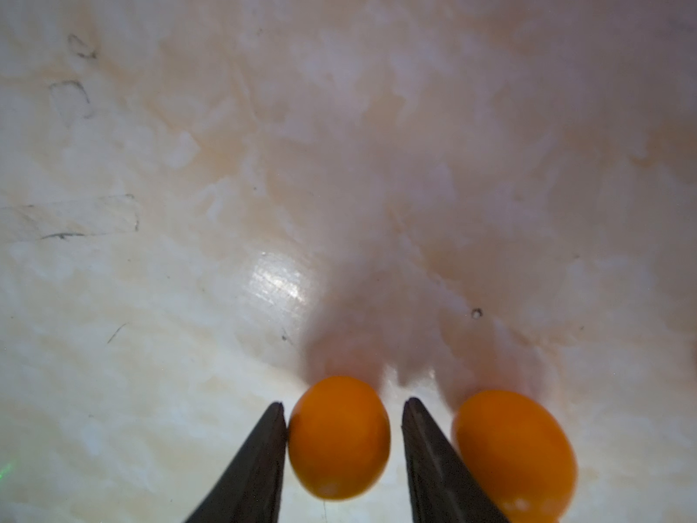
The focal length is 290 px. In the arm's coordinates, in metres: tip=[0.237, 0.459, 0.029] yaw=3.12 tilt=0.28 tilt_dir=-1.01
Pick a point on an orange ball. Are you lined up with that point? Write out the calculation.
Orange ball: pixel (345, 443)
Where the gripper would land: (341, 416)
Error right in the image ≈ 0.004 m
Error up in the image ≈ 0.005 m (measured in the arm's xy plane; from this camera angle, the point appears below the landing spot)
Image right, in the arm's axes = (cos(yaw), sin(yaw)) = (cos(3.12), sin(3.12)) = (-1.000, 0.022)
Image up, in the arm's axes = (-sin(yaw), cos(yaw)) = (-0.022, -1.000)
Move = error right × image right + error up × image up = 0.004 × (-1.000, 0.022) + 0.005 × (-0.022, -1.000) = (-0.004, -0.005) m
Goal = tip + move = (0.237, 0.459) + (-0.004, -0.005) = (0.233, 0.454) m
Length of the move = √((-0.004)² + (-0.005)²) = 0.006 m
Lined up (within 0.02 m)? 0.006 < 0.02, so yes
